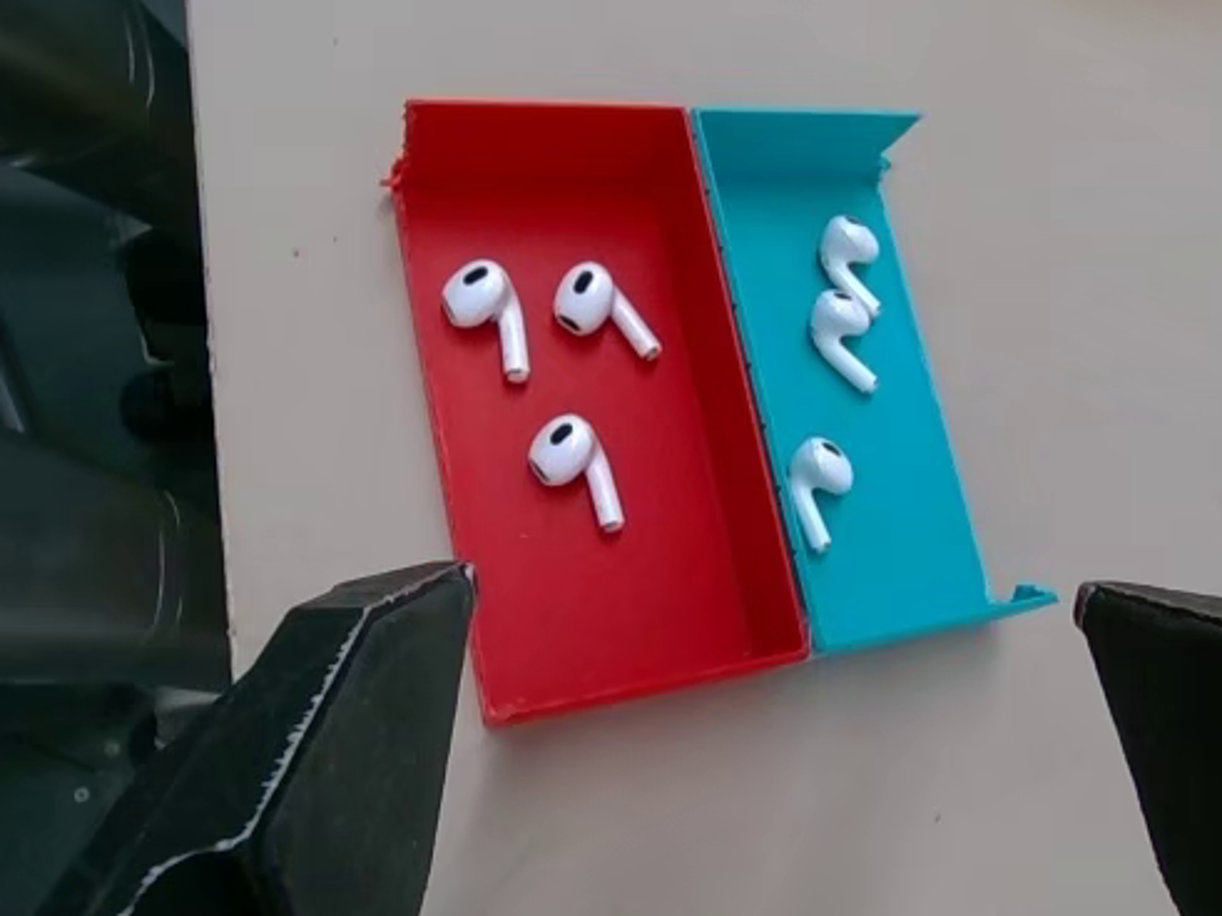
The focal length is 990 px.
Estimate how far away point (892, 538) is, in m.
0.279
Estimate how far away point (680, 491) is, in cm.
26.2
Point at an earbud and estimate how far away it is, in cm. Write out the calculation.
Position in the image: (568, 451)
Edge pixels: (541, 429), (620, 508)
Apparent size = √((620 − 541)² + (508 − 429)²) = 112 px
True size ≈ 2.8 cm
Distance = focal length × true size ÷ apparent size = 990 × 2.8 ÷ 112 = 24.8 cm
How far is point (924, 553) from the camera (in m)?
0.281
